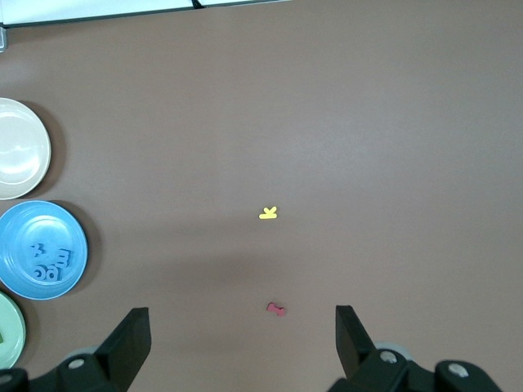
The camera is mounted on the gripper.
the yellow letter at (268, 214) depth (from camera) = 61 centimeters.
